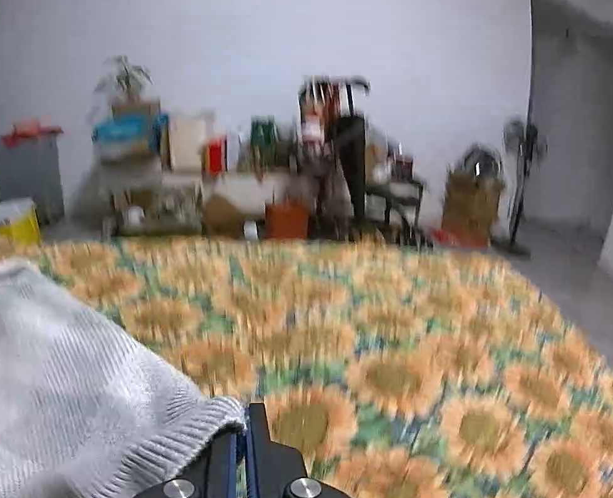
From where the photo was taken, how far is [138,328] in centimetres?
31.4

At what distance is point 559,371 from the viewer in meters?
0.322

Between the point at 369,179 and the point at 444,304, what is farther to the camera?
the point at 369,179

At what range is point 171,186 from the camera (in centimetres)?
202.6

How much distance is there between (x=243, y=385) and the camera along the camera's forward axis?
0.270 metres

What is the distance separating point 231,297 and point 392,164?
2080mm

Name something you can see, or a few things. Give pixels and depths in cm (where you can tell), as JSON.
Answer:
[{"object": "sunflower-printed cover", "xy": [449, 374], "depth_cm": 30.7}, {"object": "pale grey garment", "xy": [13, 405]}]

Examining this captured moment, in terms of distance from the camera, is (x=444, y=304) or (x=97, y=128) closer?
(x=444, y=304)

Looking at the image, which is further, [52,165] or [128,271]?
[52,165]

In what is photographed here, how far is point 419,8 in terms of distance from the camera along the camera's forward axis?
2.124m

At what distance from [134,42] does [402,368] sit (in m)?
2.464

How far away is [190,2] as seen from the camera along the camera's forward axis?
6.407ft

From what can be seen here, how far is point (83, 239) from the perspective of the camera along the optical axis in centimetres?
205.2

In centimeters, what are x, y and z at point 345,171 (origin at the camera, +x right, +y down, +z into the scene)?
(20.3, -38.7, 191.0)

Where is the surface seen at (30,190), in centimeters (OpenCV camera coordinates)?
(-188.1, -48.4, 217.6)

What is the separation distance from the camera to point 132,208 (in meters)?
2.011

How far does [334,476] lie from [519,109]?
300.0 cm

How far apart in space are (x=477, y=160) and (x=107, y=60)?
2473 mm
